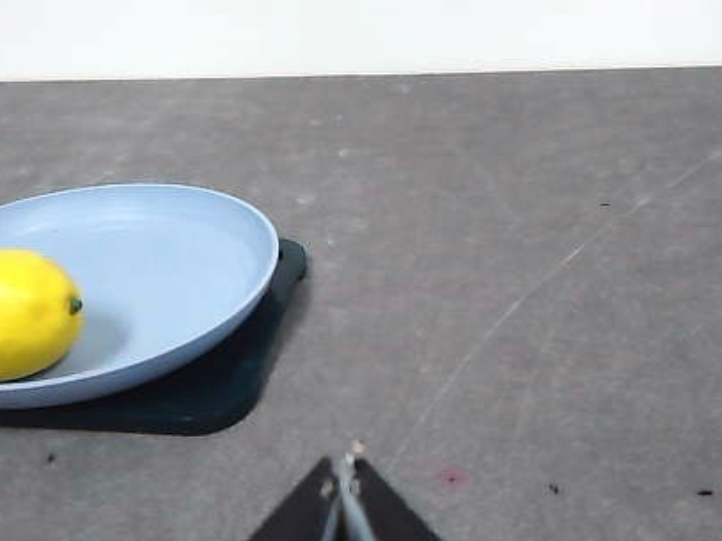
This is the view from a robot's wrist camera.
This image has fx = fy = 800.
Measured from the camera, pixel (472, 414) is 331 mm away.
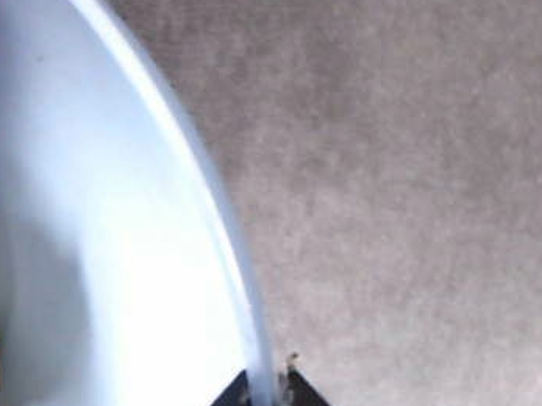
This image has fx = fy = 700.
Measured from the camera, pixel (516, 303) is 221 mm away.
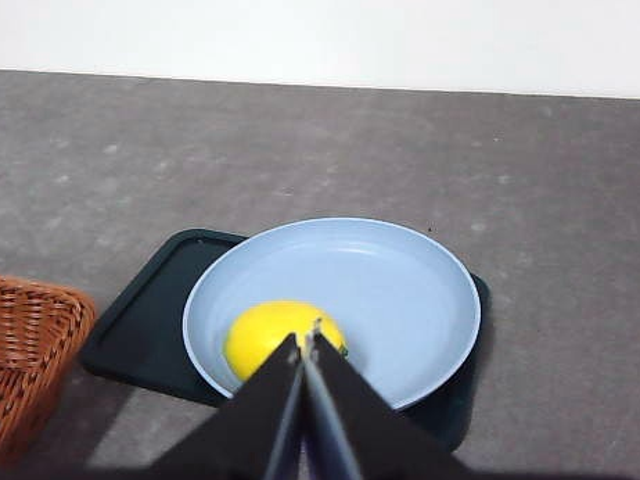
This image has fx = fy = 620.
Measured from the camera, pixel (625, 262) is 487 mm away.
